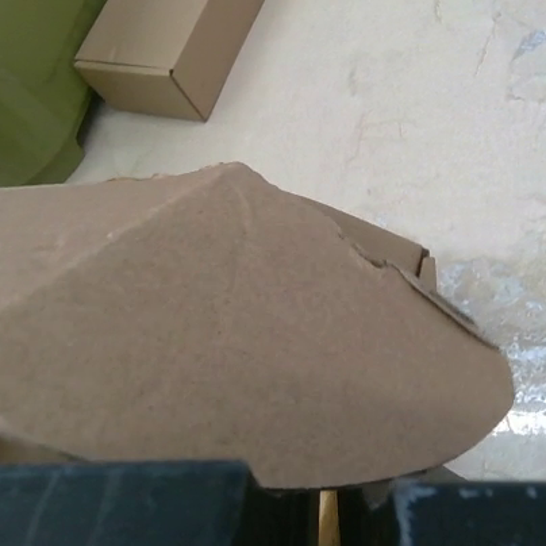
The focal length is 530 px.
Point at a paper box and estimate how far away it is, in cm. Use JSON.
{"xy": [158, 53], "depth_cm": 36.5}
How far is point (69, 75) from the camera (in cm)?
38.7
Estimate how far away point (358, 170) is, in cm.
35.0
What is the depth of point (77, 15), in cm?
38.4
